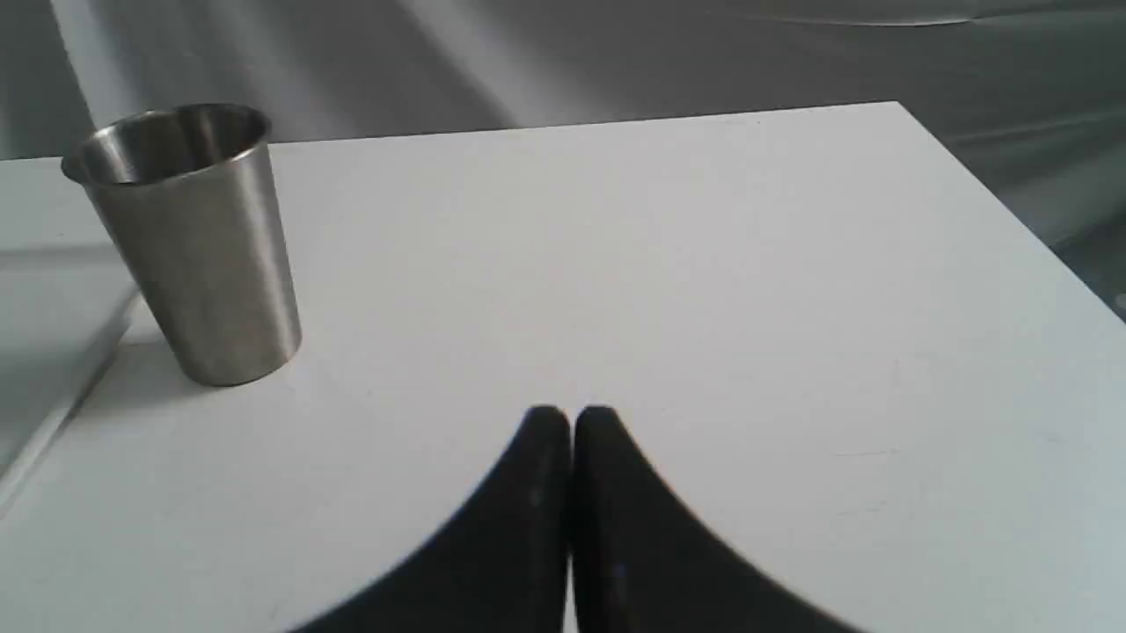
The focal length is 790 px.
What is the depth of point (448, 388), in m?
0.405
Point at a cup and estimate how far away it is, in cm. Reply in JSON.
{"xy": [193, 194], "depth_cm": 34.6}
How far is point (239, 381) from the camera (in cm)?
40.9
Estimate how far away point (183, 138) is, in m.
0.396
